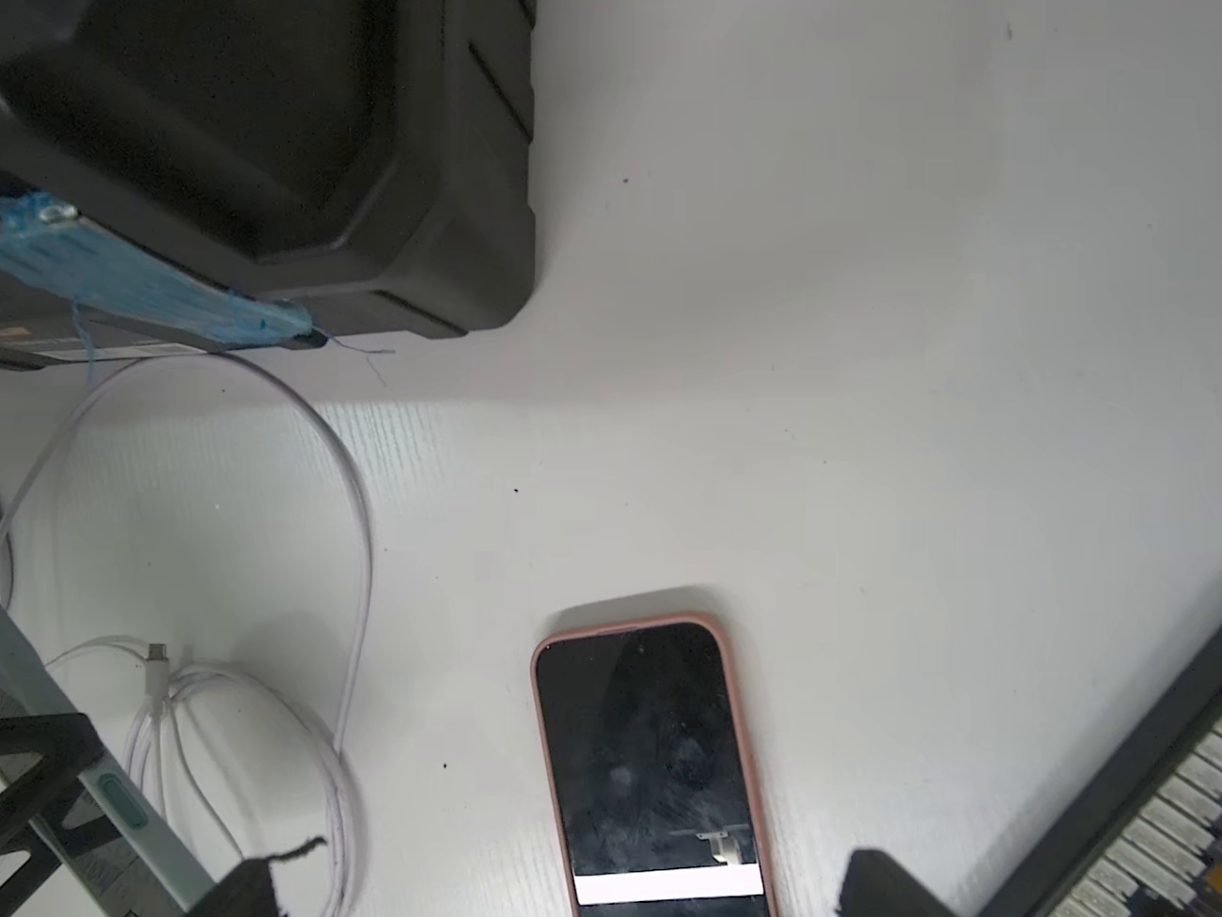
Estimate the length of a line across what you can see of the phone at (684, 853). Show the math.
Real span ≈ 7.3 cm
Opposite edges: (568, 874), (764, 839)
Apparent span = √((764 − 568)² + (874 − 839)²) = 199 px
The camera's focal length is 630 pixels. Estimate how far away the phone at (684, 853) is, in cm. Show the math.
Depth = focal length × real span ÷ apparent span = 630 × 7.3 ÷ 199 = 23.1 cm
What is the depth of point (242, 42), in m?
0.112
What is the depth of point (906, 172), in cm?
20.3
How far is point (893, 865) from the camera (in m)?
0.088
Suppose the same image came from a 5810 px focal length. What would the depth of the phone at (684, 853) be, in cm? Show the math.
Depth = focal length × real span ÷ apparent span = 5810 × 7.3 ÷ 199 = 213.1 cm
